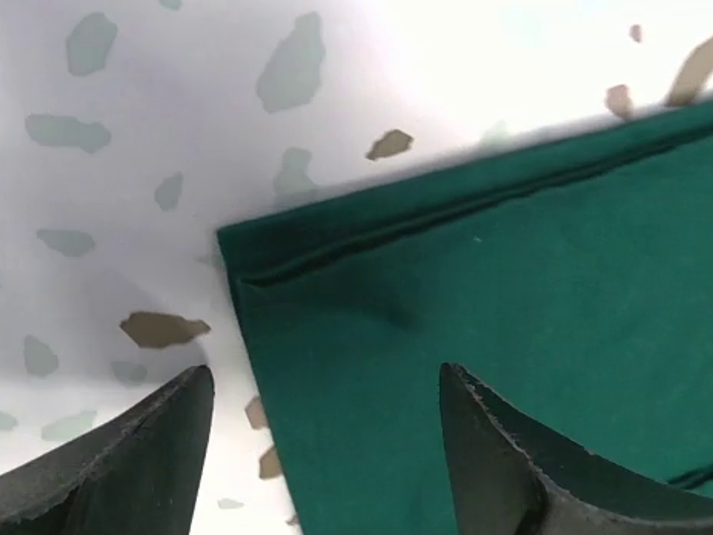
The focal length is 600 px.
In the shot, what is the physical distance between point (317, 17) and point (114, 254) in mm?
63

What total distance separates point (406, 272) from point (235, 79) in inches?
2.49

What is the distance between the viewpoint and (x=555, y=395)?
198 mm

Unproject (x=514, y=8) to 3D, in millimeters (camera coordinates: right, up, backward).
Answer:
(32, 52, -121)

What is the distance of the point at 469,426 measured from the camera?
113 millimetres

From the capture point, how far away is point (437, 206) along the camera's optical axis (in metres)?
0.143

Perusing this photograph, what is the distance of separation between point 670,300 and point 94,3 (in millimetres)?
177

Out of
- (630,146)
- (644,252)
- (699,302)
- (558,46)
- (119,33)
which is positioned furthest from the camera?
(699,302)

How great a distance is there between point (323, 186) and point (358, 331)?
1.71 inches

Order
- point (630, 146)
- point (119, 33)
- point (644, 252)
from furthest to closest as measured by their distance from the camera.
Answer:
point (644, 252)
point (630, 146)
point (119, 33)

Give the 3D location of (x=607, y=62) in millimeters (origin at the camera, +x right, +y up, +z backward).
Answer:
(57, 46, -134)

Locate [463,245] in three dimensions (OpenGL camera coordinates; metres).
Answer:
(0.027, 0.006, -0.151)

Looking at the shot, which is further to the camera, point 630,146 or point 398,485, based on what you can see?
point 398,485

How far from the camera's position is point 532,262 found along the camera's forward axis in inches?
6.35

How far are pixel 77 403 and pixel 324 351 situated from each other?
0.202 feet

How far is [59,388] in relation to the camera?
5.54 inches

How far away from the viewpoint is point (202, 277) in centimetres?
13.5

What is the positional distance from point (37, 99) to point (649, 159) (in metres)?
0.139

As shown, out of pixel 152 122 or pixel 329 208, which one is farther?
pixel 329 208

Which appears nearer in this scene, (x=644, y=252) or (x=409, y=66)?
(x=409, y=66)

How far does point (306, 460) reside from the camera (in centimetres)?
17.9

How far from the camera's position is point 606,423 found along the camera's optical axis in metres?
0.216

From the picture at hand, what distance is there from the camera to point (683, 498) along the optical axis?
0.069 m
